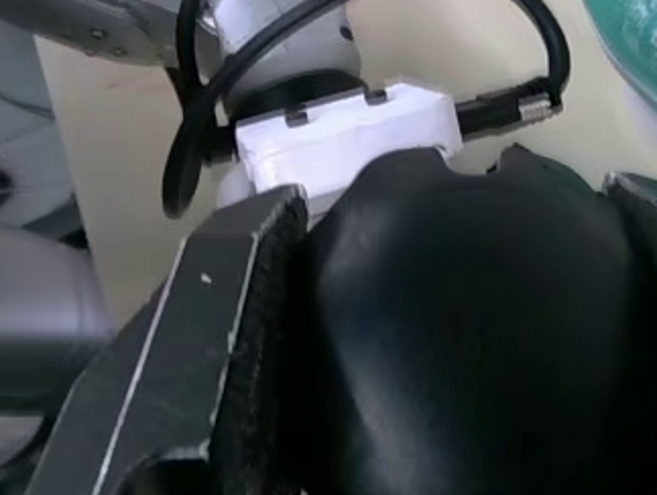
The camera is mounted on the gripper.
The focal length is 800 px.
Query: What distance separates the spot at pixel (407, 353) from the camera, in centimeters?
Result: Roughly 7.2 centimeters from the viewpoint.
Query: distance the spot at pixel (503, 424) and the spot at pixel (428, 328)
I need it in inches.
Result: Close to 0.4 inches.
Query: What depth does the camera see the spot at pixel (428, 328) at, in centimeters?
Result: Estimated at 7.2 centimeters.
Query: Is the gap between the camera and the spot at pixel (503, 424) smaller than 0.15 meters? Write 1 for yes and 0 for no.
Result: 1
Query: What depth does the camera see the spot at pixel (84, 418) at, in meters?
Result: It's roughly 0.064 meters from the lens.
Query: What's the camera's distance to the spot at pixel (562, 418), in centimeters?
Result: 6.9 centimeters from the camera.
